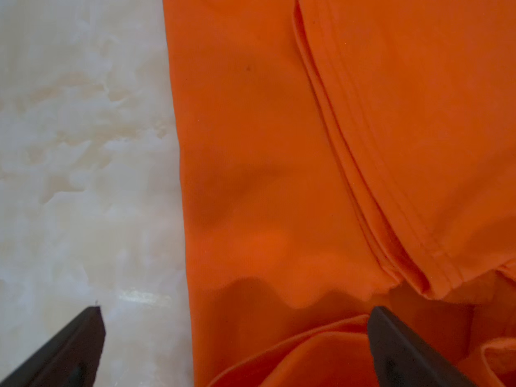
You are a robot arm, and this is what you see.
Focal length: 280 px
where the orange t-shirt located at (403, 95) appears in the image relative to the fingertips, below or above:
above
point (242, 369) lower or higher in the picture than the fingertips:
lower
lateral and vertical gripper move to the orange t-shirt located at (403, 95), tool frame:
84mm to the right, then 55mm up
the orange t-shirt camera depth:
140mm
